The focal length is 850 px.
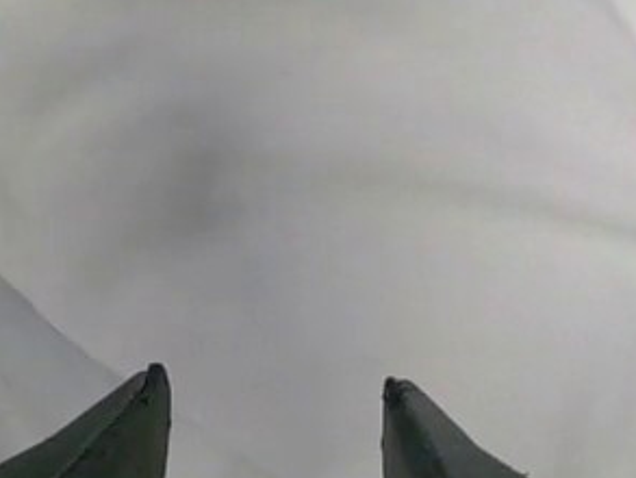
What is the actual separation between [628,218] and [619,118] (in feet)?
0.111

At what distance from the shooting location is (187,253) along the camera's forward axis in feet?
0.816

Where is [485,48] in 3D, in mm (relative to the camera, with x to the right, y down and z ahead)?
(52, -59, 269)

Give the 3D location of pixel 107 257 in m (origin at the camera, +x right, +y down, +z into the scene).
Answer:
(-0.060, 0.005, 0.242)

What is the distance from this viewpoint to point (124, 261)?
24.4 centimetres

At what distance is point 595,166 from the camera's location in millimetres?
284

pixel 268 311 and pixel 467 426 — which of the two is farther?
pixel 467 426

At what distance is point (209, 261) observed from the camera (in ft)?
0.824

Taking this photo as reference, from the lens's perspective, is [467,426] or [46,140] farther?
[467,426]

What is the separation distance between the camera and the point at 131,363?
0.812 feet

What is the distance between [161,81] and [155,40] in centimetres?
1.1

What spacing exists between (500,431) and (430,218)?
7.8 centimetres

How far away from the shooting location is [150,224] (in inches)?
9.64

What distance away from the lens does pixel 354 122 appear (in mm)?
259

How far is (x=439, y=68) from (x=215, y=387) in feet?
0.391

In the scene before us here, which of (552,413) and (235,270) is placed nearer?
(235,270)

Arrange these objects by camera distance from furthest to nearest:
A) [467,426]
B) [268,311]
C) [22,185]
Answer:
[467,426]
[268,311]
[22,185]

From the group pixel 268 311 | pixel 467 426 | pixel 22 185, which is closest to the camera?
pixel 22 185

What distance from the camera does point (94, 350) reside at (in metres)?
0.244

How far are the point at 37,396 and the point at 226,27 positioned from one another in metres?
0.119

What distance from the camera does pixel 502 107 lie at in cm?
27.2

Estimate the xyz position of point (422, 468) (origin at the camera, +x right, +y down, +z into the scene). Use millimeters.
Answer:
(13, 28, 102)

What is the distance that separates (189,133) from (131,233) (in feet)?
0.109
